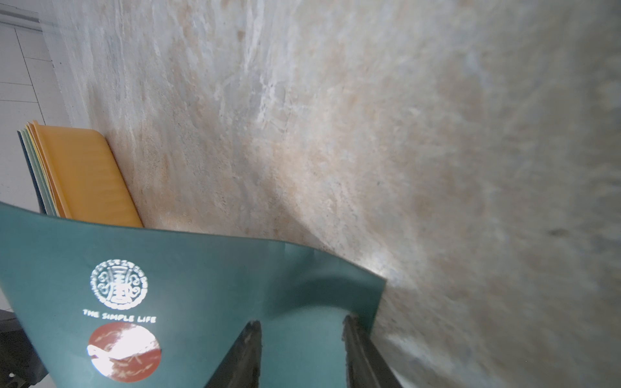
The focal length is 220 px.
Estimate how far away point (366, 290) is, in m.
0.09
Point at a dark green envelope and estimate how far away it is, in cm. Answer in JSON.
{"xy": [188, 285], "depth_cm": 11.6}
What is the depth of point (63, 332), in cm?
12.4
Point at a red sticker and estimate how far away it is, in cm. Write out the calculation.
Pixel: (124, 349)
Opposite edges: (89, 341), (159, 363)
Apparent size = √((159 - 89)² + (363 - 341)²) = 73 px
Real size ≈ 4.2 cm
Depth = focal length · real size / apparent size = 220 · 4.2 / 73 = 12.7 cm
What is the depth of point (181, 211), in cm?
19.6
